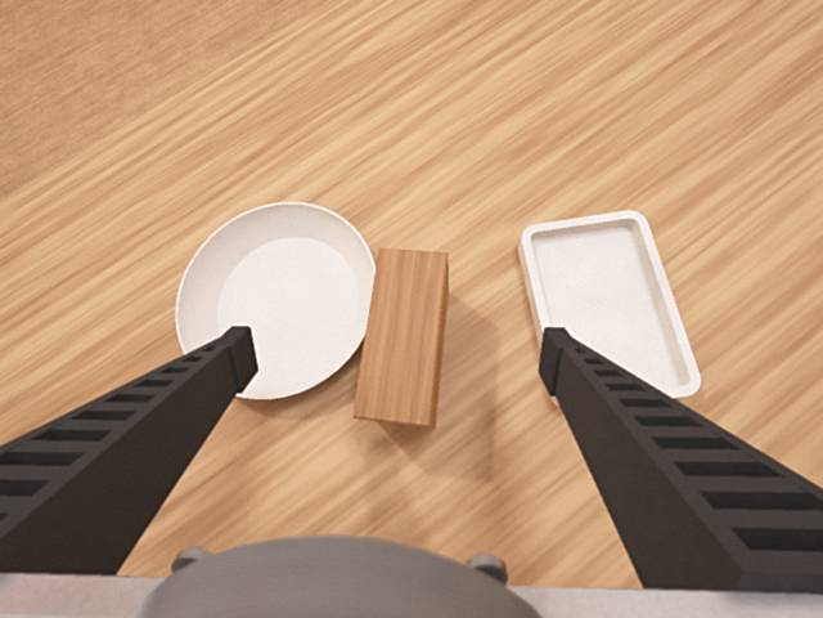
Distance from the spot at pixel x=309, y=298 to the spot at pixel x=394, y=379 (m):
0.09
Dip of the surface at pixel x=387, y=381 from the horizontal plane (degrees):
0
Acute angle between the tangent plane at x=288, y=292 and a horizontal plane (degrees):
0
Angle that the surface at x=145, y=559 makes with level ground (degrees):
0
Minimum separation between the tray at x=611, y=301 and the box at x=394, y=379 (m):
0.04
